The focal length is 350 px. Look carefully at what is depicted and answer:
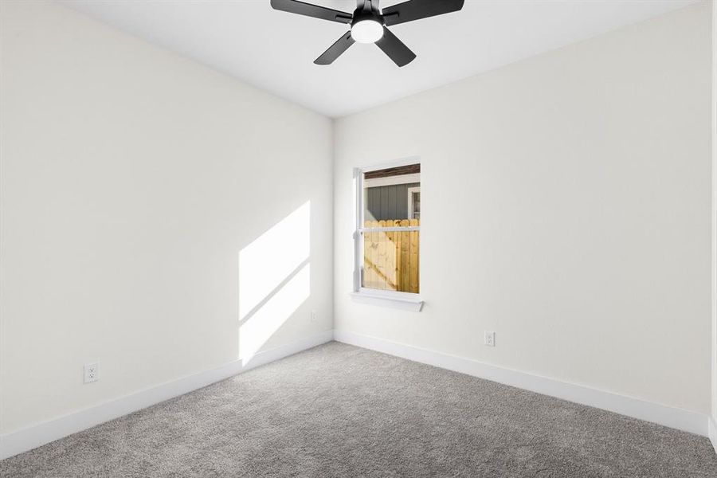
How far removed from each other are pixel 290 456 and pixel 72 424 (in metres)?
1.42

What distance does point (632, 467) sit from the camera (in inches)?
73.0

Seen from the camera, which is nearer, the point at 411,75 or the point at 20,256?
the point at 20,256

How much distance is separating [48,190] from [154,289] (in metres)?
0.90

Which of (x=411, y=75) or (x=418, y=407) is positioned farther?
(x=411, y=75)

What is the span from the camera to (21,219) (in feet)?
6.58

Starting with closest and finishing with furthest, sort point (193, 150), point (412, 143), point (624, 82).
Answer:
point (624, 82), point (193, 150), point (412, 143)

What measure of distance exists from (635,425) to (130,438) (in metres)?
3.18

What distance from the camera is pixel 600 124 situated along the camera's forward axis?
98.1 inches

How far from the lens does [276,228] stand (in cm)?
351

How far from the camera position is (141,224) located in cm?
253

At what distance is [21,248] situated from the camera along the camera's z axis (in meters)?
2.01

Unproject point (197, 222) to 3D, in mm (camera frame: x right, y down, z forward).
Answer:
(-1319, -134, 2867)

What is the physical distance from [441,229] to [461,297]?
656mm

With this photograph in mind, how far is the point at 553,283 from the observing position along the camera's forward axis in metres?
2.70

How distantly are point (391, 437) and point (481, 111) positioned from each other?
266 cm

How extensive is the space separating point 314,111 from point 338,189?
0.91m

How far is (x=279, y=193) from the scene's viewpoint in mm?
3555

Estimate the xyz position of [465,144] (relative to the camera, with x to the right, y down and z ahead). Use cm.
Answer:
(97, -85, 316)

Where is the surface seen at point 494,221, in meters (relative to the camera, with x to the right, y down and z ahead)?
(1.17, -0.15, 3.00)

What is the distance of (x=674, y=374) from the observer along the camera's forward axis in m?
2.24

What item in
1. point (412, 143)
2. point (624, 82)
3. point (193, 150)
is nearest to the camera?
point (624, 82)

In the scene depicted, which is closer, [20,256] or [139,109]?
[20,256]
